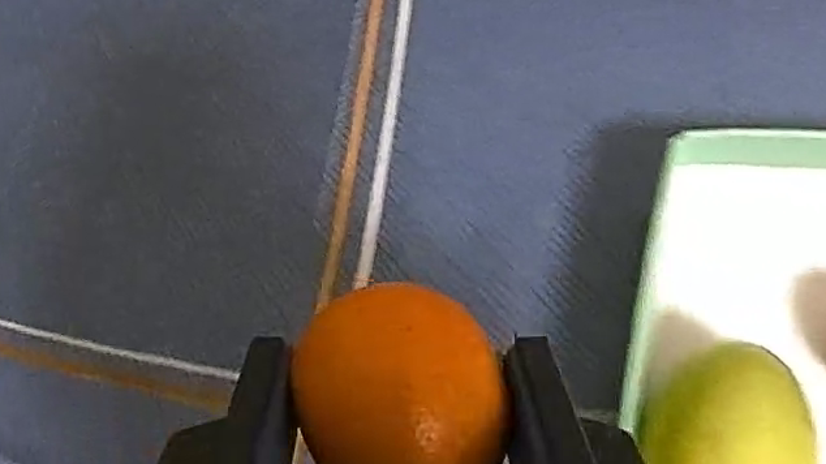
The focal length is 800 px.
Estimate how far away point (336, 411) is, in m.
0.102
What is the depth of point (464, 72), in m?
0.234
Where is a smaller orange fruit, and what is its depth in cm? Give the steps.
Pixel: (398, 386)
Edges: (301, 432), (500, 372)
Size in pixels = sqrt((500 - 301)^2 + (432 - 372)^2) = 208 px
Real size ≈ 2.8 cm
Distance = focal length * real size / size in pixels = 800 * 2.8 / 208 = 10.8 cm
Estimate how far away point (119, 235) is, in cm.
23.6
